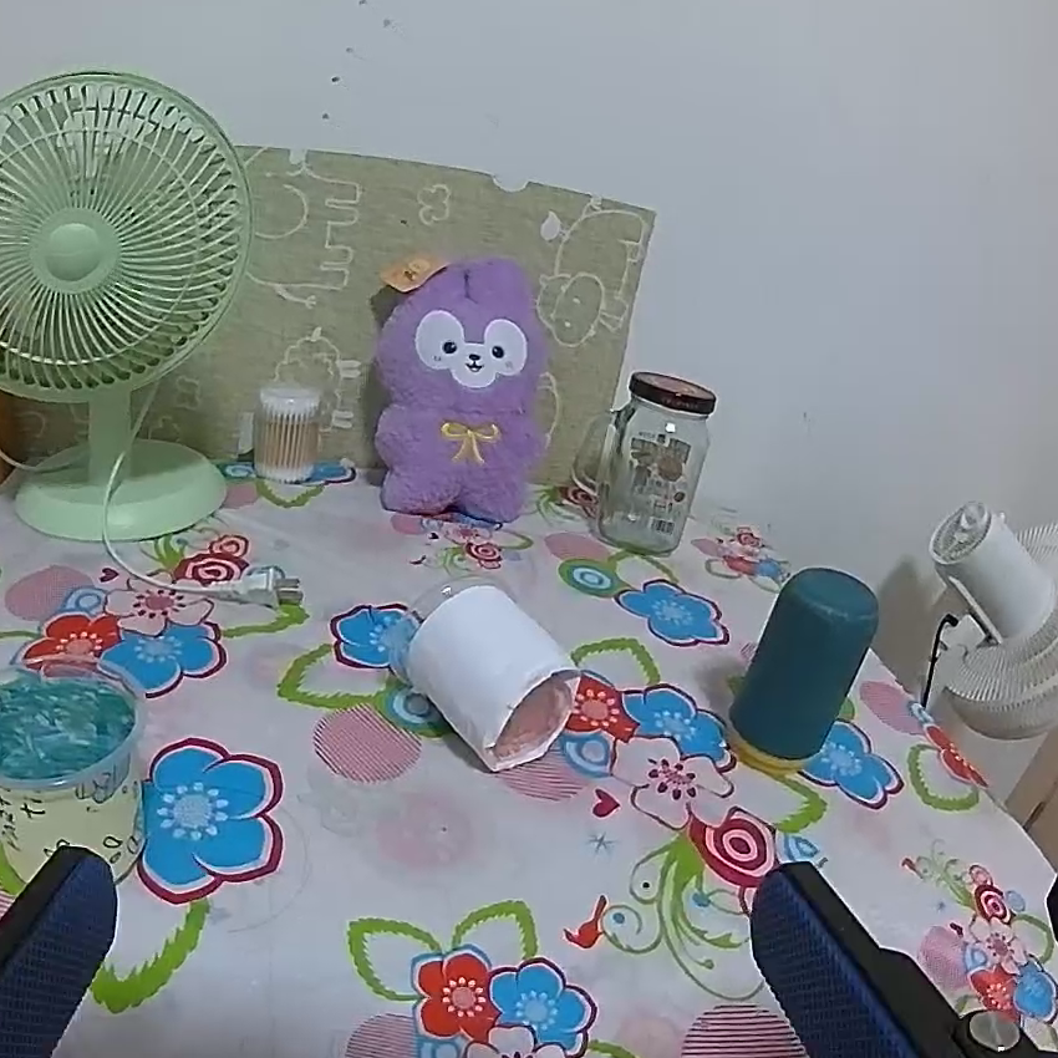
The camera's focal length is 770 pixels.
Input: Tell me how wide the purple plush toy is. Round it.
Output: 12cm
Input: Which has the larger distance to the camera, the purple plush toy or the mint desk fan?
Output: the purple plush toy
